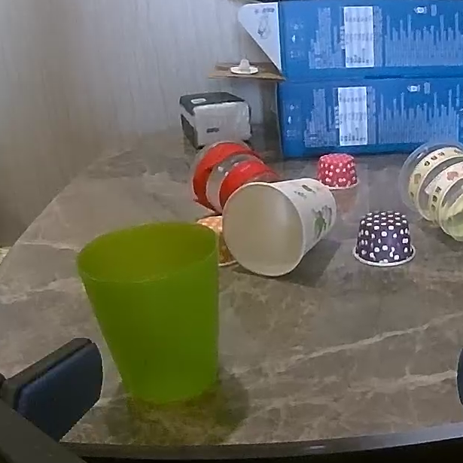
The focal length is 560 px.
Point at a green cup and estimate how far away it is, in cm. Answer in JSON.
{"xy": [147, 302], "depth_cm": 25.8}
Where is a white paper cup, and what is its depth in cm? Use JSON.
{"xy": [272, 220], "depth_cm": 40.9}
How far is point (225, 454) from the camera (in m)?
0.249
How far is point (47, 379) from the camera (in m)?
0.103
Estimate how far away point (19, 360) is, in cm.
32.7
